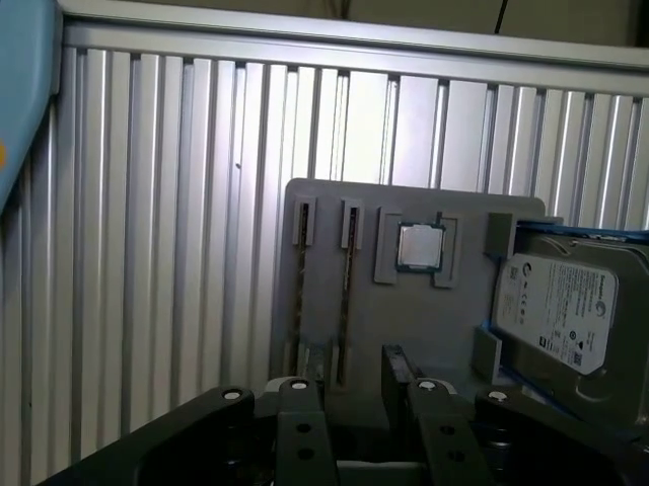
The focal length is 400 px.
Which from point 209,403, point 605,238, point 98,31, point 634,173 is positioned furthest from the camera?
point 634,173

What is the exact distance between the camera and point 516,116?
0.316m

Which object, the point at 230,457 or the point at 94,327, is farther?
the point at 94,327

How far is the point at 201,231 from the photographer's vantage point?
0.316 meters

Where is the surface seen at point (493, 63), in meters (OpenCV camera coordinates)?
(0.132, -0.145, 0.311)

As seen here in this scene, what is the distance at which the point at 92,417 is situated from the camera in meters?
0.327

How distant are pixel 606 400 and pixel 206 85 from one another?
12.83 inches

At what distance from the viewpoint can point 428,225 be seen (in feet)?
0.995

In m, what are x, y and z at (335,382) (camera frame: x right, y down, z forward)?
(0.008, 0.103, 0.305)

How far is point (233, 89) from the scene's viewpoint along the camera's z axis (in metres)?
0.307

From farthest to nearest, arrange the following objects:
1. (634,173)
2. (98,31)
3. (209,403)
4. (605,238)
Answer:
(634,173) > (98,31) > (605,238) > (209,403)

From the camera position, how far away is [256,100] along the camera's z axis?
0.308 m

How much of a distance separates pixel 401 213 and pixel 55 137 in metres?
0.272

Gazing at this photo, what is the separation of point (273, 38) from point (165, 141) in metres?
0.115

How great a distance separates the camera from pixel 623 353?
192mm

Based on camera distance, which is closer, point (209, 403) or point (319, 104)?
point (209, 403)

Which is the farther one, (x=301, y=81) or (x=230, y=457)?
(x=301, y=81)

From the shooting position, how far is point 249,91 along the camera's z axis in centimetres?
30.7

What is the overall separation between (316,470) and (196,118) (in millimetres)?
290

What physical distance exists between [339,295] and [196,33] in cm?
22.8

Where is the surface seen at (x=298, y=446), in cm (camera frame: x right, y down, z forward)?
(-0.6, 4.2, 8.4)

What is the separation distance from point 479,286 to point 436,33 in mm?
199

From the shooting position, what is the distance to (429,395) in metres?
0.111
